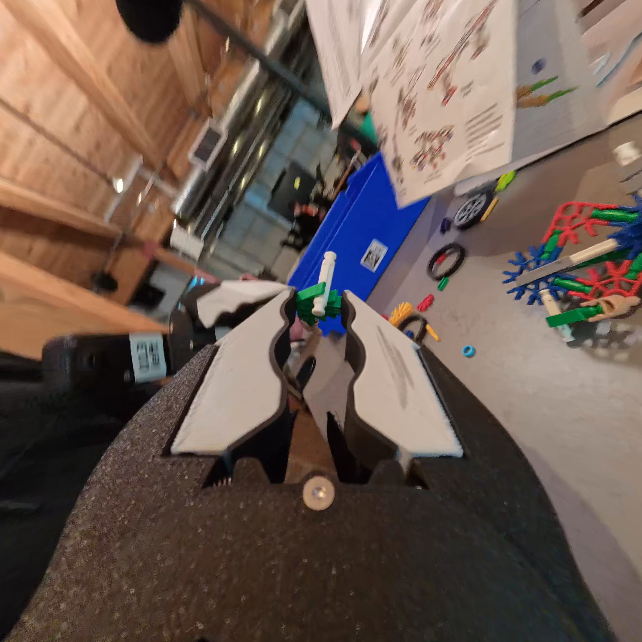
Seen from the camera, the wheel seen at (474, 208) lies at a depth of 30 cm.
The range from the camera to the green connector seen at (312, 305) is 14 cm.
Measured in 3D, the distance from the white rod seen at (323, 277) to pixel (156, 209) is 558 cm.
When pixel (156, 209) and the white rod seen at (323, 277) are compared by distance to the camera, the closer is the white rod seen at (323, 277).
Pixel (421, 93) lies at roughly 21 cm from the camera.
